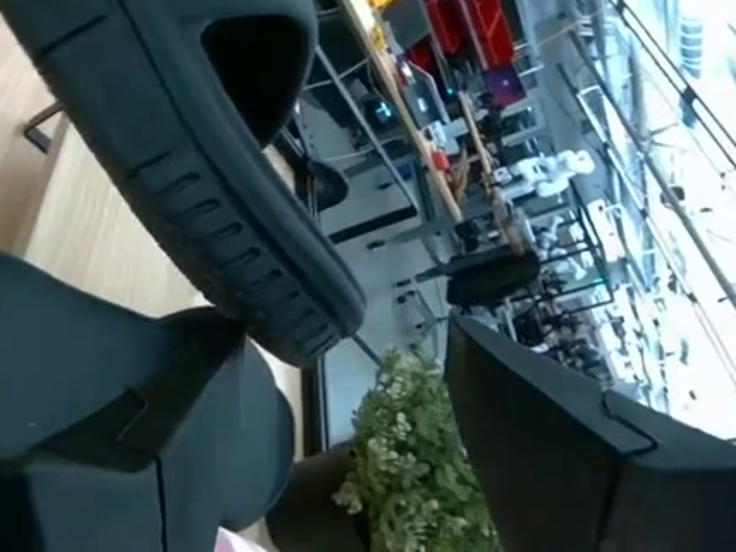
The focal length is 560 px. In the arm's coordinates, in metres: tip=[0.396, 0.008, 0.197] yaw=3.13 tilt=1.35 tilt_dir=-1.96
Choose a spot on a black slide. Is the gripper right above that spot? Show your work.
Black slide: at (162, 21)
Where the gripper would land: (339, 340)
Gap right in the image ~ -0.063 m
Gap up in the image ~ 0.018 m
Image right, in the arm's axes = (cos(yaw), sin(yaw)) = (cos(3.13), sin(3.13)) = (-1.000, 0.012)
Image up, in the arm's axes = (-sin(yaw), cos(yaw)) = (-0.012, -1.000)
Move = gap right * image right + gap up * image up = -0.063 * (-1.000, 0.012) + 0.018 * (-0.012, -1.000) = (0.063, -0.019) m
Target = tip + move = (0.396, 0.008) + (0.063, -0.019) = (0.459, -0.011) m
Distance to move = sqrt(0.063**2 + (-0.019)**2) = 0.066 m
Lined up (within 0.02 m)? 0.066 >= 0.02, so no
